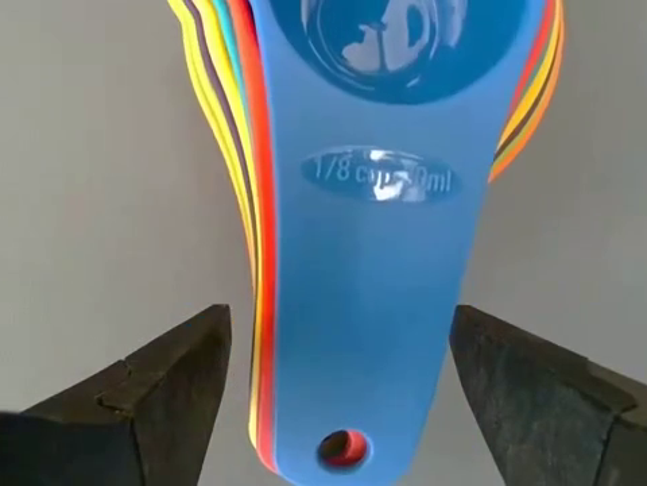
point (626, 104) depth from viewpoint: 158 millimetres.
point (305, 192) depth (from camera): 80 millimetres.
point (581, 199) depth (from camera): 156 millimetres.
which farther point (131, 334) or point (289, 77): Point (131, 334).
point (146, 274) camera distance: 140 millimetres.
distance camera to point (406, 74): 79 millimetres.
